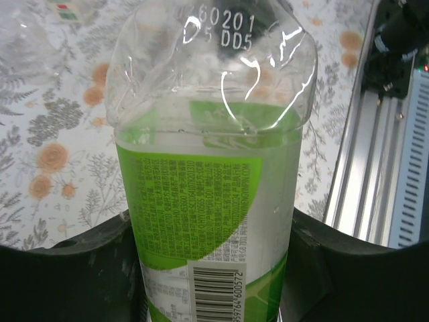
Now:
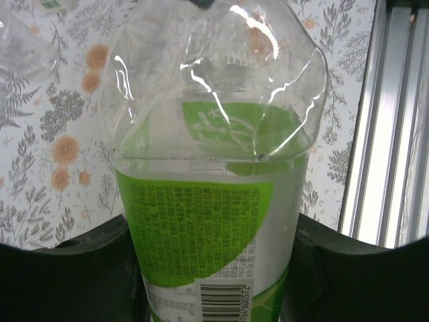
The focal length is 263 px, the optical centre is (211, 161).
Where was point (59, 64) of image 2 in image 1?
[62, 71]
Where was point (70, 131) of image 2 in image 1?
[61, 139]
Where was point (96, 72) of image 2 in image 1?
[101, 87]
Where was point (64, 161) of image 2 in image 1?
[48, 169]
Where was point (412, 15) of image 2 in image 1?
[379, 100]
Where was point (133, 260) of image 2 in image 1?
on the gripper
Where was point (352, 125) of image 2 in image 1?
[330, 180]
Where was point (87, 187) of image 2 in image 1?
[70, 200]
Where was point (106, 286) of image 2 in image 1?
on the gripper
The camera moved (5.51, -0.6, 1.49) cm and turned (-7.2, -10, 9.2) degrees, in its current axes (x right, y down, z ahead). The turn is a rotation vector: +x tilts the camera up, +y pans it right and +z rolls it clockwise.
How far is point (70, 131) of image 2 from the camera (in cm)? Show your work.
Match in image 1: (61, 139)
Lens distortion: small
With the camera's turn undone = (61, 139) rotated by (7.2, 10, -9.2) degrees = (111, 128)
Parallax in x = 111 − 70 = 41 px
Pixels from centre = 111 − 211 = -100 px
Depth = (focal length × move right − pixels from centre × move ahead) / parallax = (263 × 5.51 − (-100) × 1.49) / 41 = (1449.13 − (-149)) / 41 = 1598.13 / 41 = 39.0 cm
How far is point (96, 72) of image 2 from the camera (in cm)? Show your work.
Match in image 1: (101, 87)
Lens distortion: small
With the camera's turn undone = (101, 87) rotated by (7.2, 10, -9.2) degrees = (136, 70)
Parallax in x = 136 − 96 = 40 px
Pixels from centre = 136 − 211 = -75 px
Depth = (focal length × move right − pixels from centre × move ahead) / parallax = (263 × 5.51 − (-75) × 1.49) / 40 = (1449.13 − (-111.75)) / 40 = 1560.88 / 40 = 39.0 cm
